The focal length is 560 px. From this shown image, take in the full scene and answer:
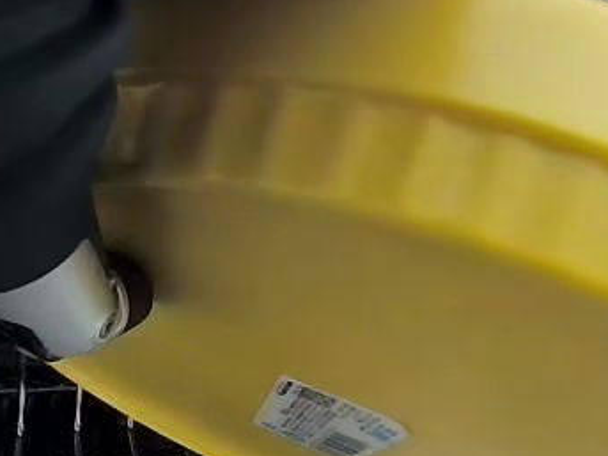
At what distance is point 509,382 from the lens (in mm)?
133

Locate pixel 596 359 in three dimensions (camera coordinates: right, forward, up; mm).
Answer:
(54, 114, -25)

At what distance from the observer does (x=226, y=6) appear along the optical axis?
8.0 centimetres

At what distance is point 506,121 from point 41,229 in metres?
0.06

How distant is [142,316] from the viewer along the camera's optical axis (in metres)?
0.15

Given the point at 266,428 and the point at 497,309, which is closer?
the point at 497,309

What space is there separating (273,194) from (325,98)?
0.01 meters

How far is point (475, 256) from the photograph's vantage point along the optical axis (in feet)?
0.27

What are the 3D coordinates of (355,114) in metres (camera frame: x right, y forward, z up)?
(0.006, 0.073, 0.014)

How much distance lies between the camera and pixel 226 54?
7.8cm

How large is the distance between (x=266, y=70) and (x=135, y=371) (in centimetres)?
15.1

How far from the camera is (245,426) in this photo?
0.683 ft

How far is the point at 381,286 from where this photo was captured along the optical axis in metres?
0.12

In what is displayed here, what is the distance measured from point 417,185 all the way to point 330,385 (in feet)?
0.33

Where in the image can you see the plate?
(490, 353)

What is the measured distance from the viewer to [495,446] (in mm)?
158

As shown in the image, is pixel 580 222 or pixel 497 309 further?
pixel 497 309

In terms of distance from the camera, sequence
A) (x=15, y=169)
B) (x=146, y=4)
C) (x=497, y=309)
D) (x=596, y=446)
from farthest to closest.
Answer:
(x=596, y=446) → (x=497, y=309) → (x=146, y=4) → (x=15, y=169)
